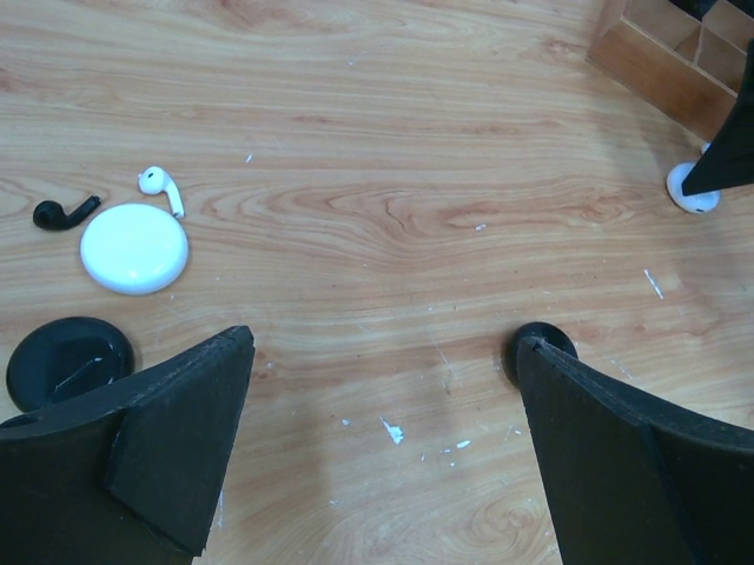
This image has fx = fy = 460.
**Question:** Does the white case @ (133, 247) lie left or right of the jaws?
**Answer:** Left!

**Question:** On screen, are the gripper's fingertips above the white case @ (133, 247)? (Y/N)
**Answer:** N.

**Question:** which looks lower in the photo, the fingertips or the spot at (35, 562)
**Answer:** In the photo, the spot at (35, 562) appears lower than the fingertips.

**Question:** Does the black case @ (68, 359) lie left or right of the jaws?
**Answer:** Left!

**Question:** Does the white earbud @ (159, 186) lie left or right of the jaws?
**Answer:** Left!

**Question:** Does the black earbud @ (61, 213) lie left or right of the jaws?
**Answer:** Left!

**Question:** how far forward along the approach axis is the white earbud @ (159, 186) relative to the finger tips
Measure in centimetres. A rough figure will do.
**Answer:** Close to 12cm.

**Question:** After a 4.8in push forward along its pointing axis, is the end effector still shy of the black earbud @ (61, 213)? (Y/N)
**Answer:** N

